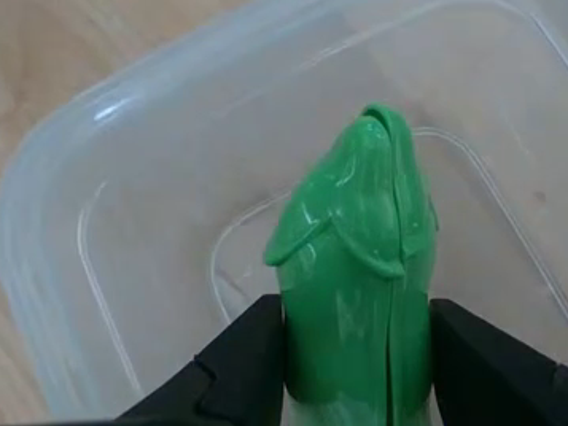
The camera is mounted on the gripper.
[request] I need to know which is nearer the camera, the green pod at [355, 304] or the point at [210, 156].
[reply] green pod at [355, 304]
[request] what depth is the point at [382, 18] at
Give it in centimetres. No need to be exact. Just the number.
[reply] 14
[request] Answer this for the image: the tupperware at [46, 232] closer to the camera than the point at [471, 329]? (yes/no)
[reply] no
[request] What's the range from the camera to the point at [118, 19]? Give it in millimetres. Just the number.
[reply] 151
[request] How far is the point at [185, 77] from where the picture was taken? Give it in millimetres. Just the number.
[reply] 145
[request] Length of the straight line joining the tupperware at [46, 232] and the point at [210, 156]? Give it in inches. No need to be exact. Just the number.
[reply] 2
